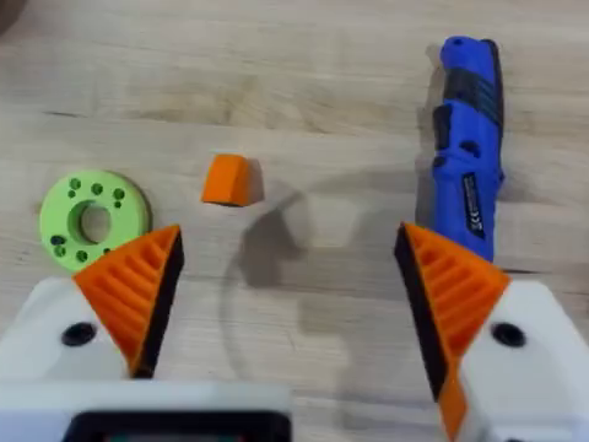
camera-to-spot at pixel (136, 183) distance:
0.390 m
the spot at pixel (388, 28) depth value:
0.385 m
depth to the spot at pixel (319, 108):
0.386 m
